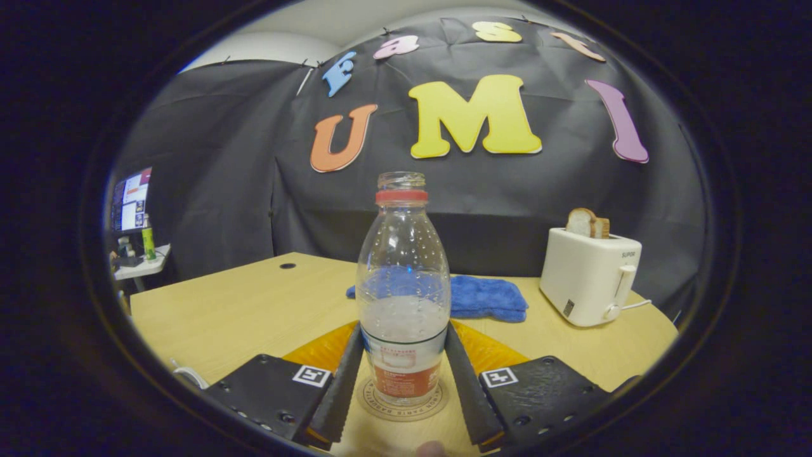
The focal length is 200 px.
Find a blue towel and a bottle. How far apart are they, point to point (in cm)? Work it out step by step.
Blue towel: at (483, 297), depth ≈ 35.7 cm
Bottle: at (401, 273), depth ≈ 10.0 cm
Difference across the image ≈ 19.0 cm
Depth difference = 35.7 − 10.0 = 25.7 cm
Straight-line distance = √(difference across the image² + depth difference²) = √(19.0² + 25.7²) = 32.0 cm
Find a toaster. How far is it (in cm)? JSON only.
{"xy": [573, 259], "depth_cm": 26.4}
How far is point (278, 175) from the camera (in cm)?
91.8
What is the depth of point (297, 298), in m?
0.37
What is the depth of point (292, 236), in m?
0.89
